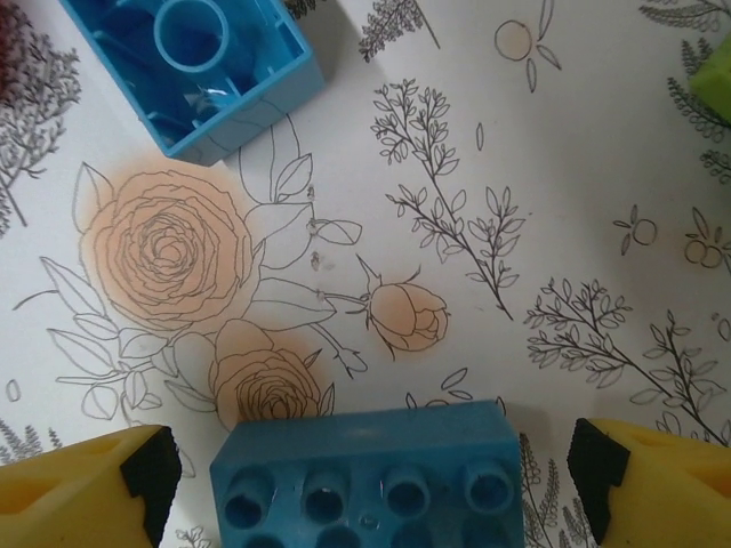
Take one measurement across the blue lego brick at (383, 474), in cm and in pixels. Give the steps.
Actual size ≈ 6.5 cm
Edge pixels: (211, 474), (520, 474)
Size in the image = 520 − 211 = 309 px
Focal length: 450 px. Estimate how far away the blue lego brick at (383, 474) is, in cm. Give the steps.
Depth = focal length × actual size / size in the image = 450 × 6.5 / 309 = 9.5 cm
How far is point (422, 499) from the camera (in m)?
0.089
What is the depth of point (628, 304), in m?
0.103
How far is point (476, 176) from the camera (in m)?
0.100
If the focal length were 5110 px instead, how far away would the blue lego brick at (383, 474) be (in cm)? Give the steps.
Depth = focal length × actual size / size in the image = 5110 × 6.5 / 309 = 107.5 cm
